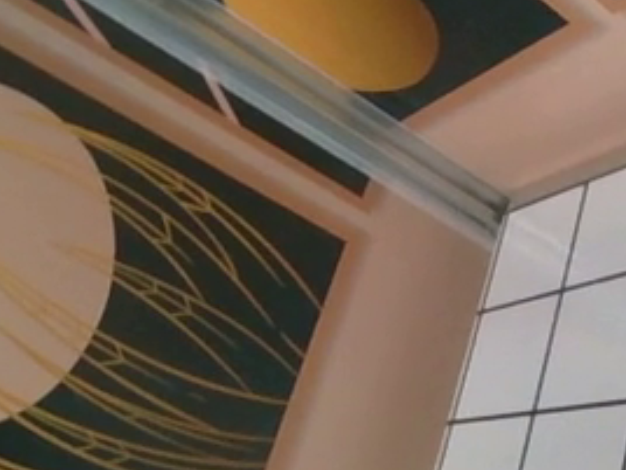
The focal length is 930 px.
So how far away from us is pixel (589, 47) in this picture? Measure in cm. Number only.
65.3

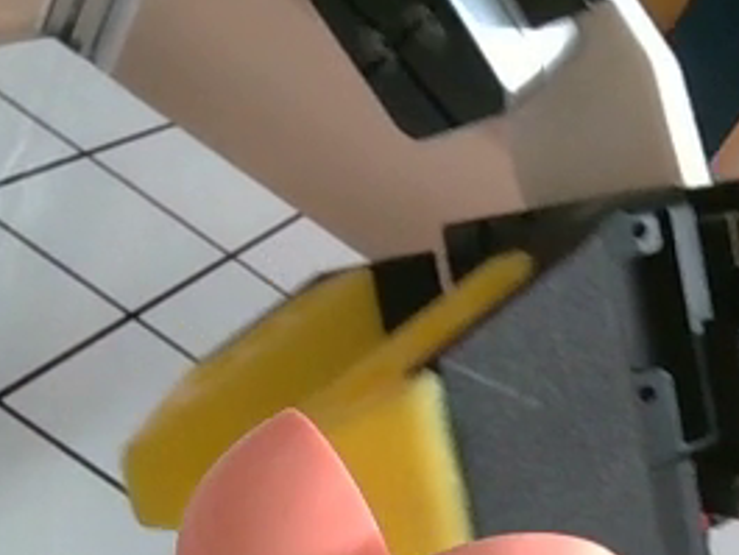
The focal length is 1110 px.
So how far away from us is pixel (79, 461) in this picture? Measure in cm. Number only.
46.1

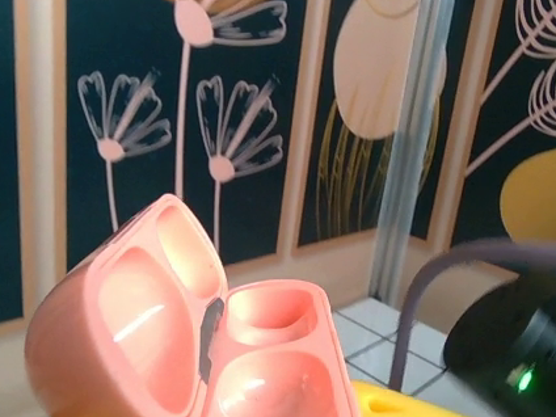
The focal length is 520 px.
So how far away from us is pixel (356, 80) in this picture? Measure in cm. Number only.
76.6

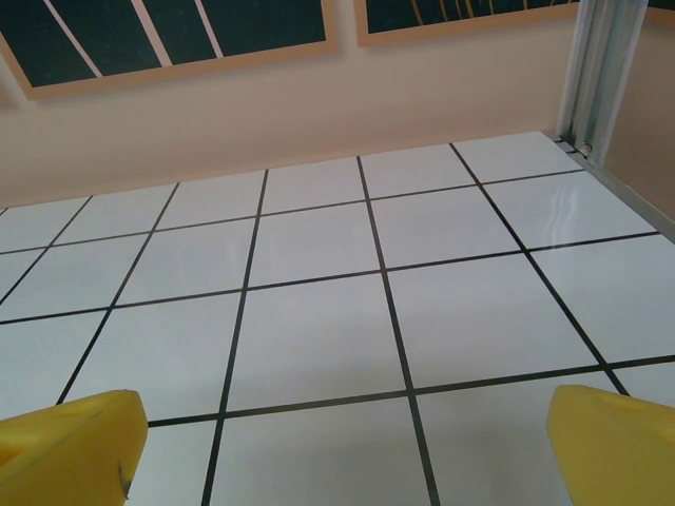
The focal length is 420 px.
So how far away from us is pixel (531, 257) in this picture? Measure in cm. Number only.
28.3

